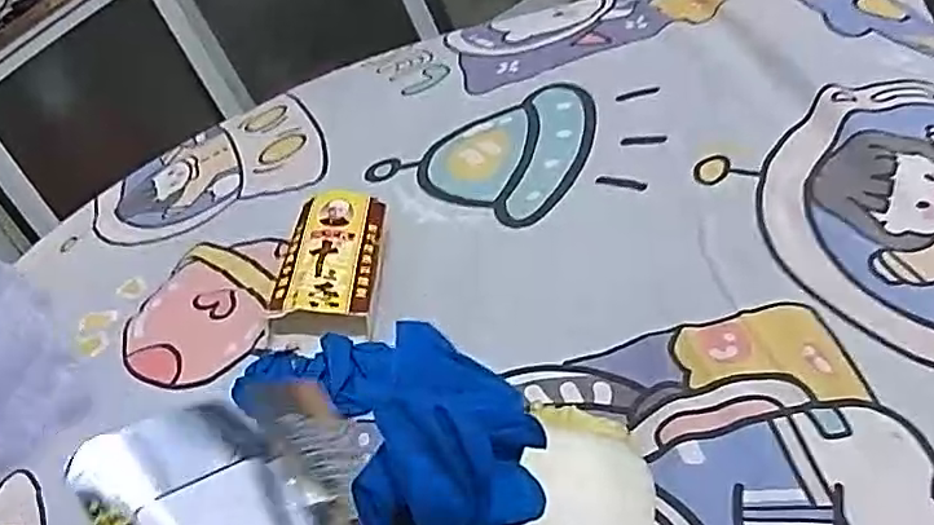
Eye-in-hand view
The box is roughly 6 centimeters across.
From the box at x=329, y=259 to the table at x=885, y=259 it is 29 centimeters.
